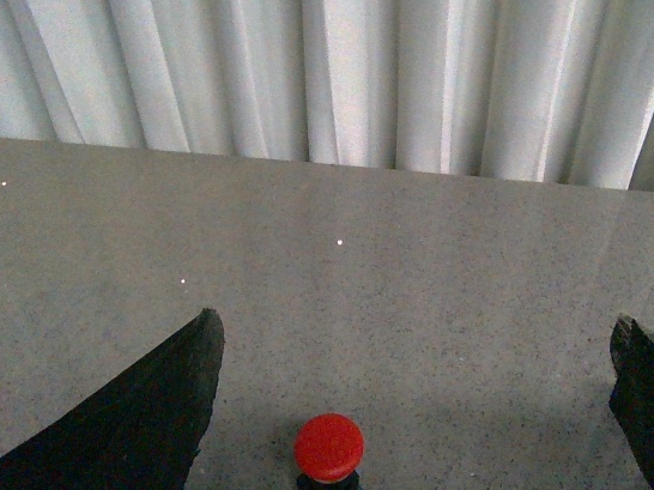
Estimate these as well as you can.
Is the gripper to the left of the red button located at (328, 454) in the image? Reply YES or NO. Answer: NO
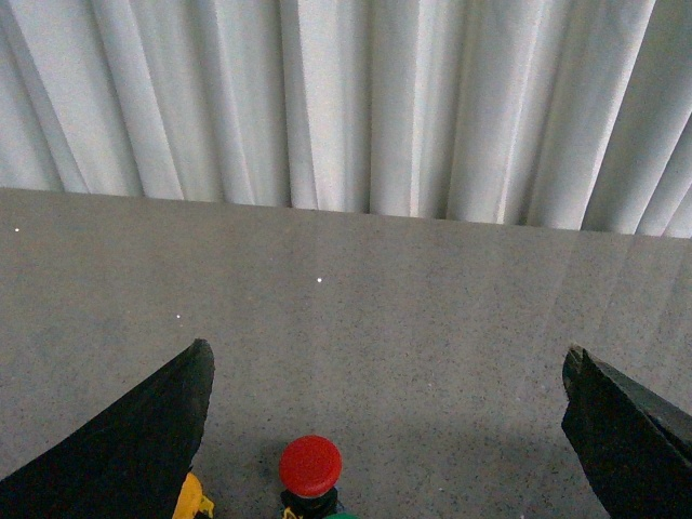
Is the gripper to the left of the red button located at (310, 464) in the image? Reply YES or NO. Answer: NO
